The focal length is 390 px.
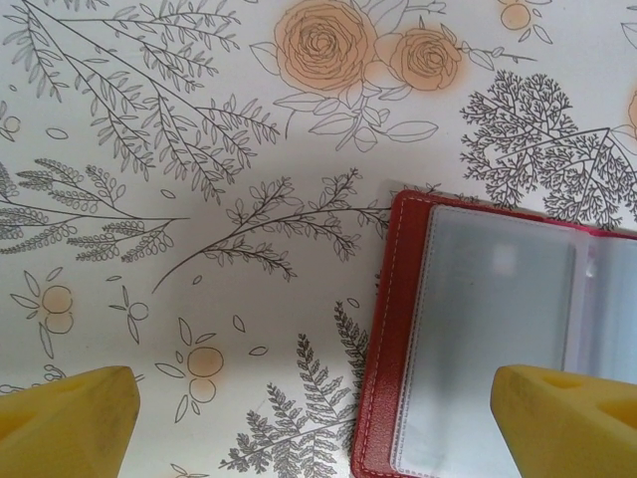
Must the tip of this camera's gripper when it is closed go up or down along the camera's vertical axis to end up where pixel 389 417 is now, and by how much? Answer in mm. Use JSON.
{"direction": "down", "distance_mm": 30}

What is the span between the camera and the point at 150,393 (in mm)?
139

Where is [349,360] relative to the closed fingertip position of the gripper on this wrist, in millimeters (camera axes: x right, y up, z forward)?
(9, -11, 50)

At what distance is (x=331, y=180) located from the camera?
5.85 inches

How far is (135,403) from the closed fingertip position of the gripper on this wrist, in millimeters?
46

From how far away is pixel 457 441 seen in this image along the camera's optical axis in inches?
5.39

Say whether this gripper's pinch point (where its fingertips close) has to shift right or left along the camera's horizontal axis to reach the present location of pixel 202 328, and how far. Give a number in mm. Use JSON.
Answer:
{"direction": "left", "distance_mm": 45}

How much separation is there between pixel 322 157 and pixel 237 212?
3.9cm

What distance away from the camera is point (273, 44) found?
15.2cm

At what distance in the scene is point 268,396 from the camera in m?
0.141

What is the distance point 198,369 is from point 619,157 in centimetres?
18.5

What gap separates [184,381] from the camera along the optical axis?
14.0cm

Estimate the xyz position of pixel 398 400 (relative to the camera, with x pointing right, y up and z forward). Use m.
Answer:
(0.028, -0.058, 0.140)

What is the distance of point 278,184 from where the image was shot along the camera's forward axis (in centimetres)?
14.7

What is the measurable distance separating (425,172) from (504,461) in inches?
4.28

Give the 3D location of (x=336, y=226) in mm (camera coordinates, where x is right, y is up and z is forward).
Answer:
(6, 5, 147)

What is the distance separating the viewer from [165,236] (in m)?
0.143

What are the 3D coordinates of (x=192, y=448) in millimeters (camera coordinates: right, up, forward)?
(-46, -75, 138)

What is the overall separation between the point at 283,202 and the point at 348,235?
2.8cm

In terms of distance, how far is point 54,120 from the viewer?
14.4 centimetres

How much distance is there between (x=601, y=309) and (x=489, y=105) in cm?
9.0

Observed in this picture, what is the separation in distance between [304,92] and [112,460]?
5.14 inches
